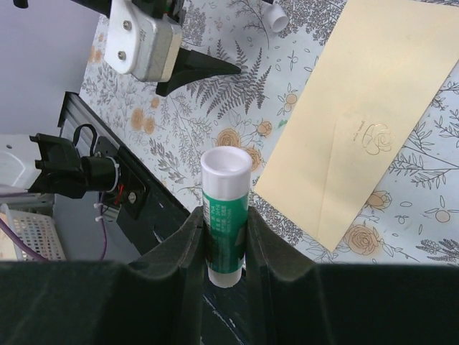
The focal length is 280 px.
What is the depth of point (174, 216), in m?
0.425
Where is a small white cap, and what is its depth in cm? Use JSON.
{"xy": [276, 17], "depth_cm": 31.5}
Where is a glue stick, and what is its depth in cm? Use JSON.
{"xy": [225, 164], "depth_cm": 10.5}
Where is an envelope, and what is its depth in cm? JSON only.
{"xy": [389, 55], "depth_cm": 23.9}
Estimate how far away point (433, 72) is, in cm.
21.9
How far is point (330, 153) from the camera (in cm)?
27.1
